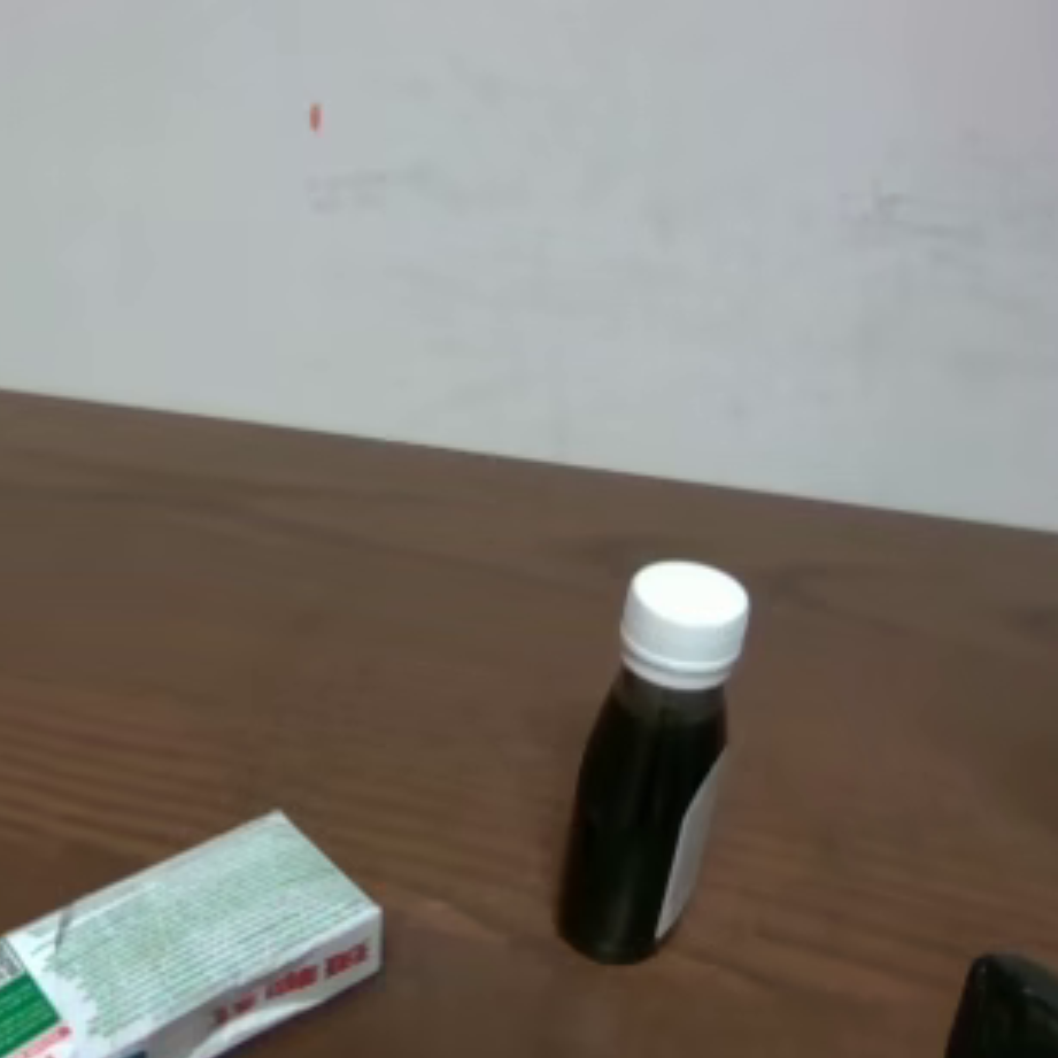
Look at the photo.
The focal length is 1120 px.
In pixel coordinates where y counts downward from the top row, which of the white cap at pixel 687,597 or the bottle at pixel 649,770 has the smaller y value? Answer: the white cap
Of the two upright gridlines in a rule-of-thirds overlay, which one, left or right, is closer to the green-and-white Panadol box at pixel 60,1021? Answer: left
